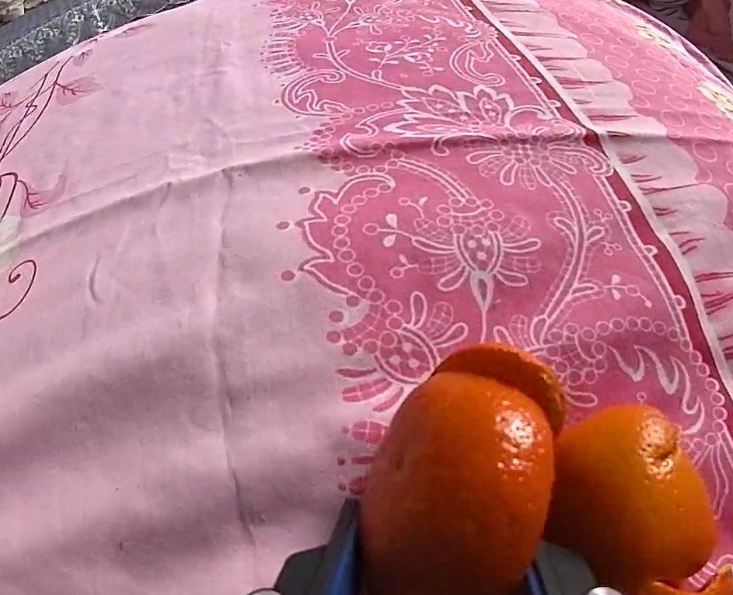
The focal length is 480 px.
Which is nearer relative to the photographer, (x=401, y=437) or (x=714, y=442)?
(x=401, y=437)

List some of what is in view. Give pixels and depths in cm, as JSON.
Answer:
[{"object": "pink bedsheet", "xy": [122, 411], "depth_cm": 12.9}]

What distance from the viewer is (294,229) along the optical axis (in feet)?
0.539

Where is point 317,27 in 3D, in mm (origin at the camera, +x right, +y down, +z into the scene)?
(-34, -165, 256)

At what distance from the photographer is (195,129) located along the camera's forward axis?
202 millimetres

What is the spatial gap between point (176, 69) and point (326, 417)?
0.734 ft

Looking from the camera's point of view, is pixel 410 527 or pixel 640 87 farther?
pixel 640 87

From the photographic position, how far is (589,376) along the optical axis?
135 mm

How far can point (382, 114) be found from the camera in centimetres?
20.4

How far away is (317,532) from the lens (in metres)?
0.112

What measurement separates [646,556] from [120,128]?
268 mm

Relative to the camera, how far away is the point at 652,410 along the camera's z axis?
0.104 m

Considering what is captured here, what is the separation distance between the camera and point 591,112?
0.208 meters

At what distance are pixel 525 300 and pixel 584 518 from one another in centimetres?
7.8

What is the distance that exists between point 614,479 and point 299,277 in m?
0.109

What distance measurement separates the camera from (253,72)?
22.9 centimetres

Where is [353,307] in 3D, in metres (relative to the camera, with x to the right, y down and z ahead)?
(-0.004, 0.003, 0.147)

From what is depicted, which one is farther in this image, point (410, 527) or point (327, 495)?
point (327, 495)
